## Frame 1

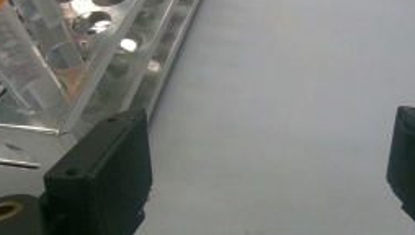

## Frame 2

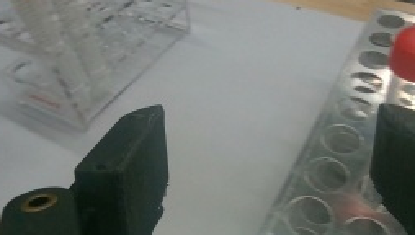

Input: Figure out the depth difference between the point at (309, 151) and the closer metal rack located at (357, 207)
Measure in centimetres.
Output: Close to 2.6 cm.
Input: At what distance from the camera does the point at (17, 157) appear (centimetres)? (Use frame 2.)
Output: Approximately 27.9 cm.
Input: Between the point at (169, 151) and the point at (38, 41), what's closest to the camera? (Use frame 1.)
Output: The point at (38, 41) is closest.
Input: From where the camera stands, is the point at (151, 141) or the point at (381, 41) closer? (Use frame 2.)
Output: I'd say the point at (151, 141).
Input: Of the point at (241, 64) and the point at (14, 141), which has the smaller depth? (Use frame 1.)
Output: It looks like the point at (14, 141) is nearer.
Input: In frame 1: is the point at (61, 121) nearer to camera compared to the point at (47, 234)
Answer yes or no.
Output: no
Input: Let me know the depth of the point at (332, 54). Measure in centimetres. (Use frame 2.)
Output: About 32.9 cm from the camera.
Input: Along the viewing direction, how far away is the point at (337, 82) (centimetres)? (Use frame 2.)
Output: Somewhere near 19.8 cm.
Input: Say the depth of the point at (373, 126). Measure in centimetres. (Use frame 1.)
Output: 21.0 cm from the camera.
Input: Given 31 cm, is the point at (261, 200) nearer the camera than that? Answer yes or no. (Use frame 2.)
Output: yes
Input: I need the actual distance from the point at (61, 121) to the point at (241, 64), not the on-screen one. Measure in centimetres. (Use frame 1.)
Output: About 15.0 cm, straight-line.
